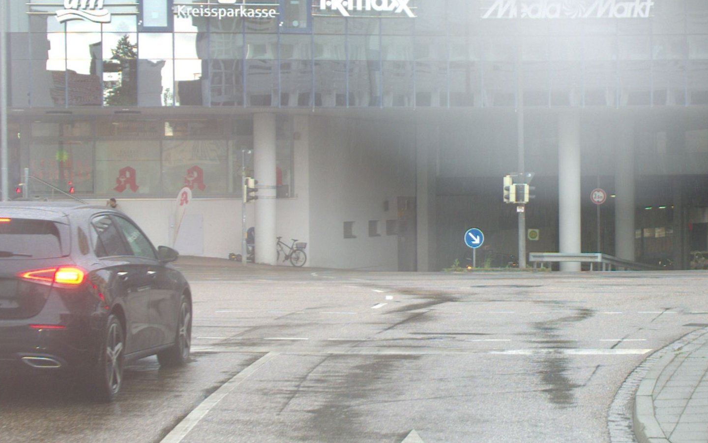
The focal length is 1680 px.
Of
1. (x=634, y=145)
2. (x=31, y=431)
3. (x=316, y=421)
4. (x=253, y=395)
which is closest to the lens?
(x=31, y=431)

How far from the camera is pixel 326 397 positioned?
1264 centimetres

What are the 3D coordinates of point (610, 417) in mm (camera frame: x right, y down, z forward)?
(1835, 1387, 12036)

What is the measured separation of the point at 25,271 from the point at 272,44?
152 feet

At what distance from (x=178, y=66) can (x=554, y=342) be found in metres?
41.2

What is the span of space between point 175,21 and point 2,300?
46.2 m

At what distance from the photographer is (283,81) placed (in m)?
57.8

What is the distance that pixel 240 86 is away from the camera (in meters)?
57.7

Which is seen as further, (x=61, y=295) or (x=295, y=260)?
(x=295, y=260)

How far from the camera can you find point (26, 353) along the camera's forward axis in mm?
11799

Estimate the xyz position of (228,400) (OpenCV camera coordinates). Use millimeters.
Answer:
(-918, 1305, 12358)

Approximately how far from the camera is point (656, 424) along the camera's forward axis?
11.3 m

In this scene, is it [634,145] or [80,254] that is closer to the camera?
[80,254]

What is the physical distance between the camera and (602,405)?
1270 centimetres

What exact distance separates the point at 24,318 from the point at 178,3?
4633cm

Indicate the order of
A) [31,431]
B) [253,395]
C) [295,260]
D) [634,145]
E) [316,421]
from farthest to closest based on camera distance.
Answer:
[634,145], [295,260], [253,395], [316,421], [31,431]

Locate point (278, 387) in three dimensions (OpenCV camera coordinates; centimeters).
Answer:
(-59, 130, 1328)

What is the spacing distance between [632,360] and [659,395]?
2.68 m

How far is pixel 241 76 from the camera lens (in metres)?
57.6

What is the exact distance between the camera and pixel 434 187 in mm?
73114

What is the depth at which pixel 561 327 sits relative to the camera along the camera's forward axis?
19.5 metres

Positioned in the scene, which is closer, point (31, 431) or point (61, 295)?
point (31, 431)

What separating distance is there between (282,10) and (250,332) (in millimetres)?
39729
